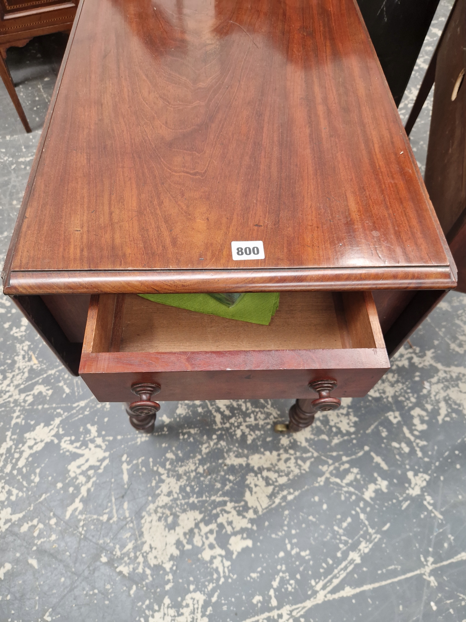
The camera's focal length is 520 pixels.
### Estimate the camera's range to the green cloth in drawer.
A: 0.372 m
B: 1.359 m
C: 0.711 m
C: 0.711 m

